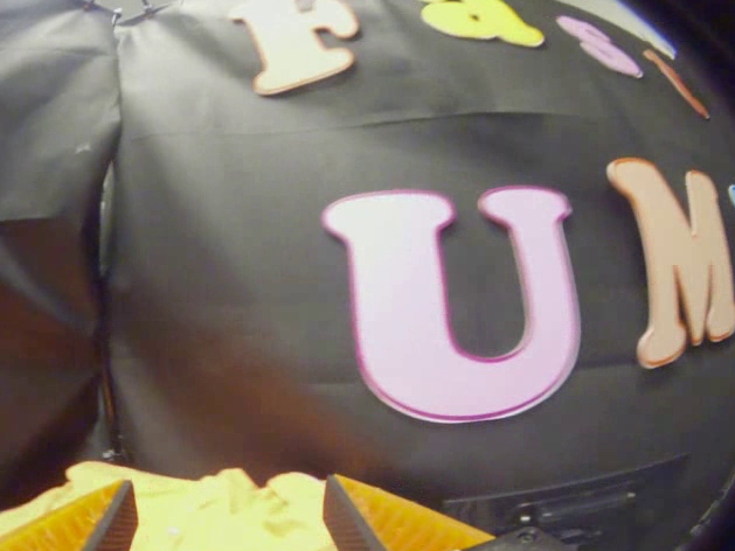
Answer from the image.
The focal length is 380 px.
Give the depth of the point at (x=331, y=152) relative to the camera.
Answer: About 18.1 in from the camera.
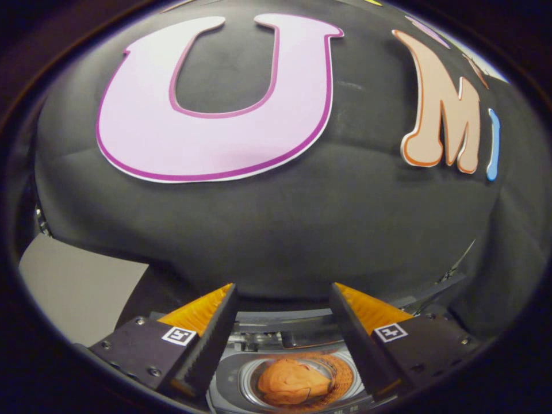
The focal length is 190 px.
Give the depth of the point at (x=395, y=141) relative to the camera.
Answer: About 6.8 in from the camera.
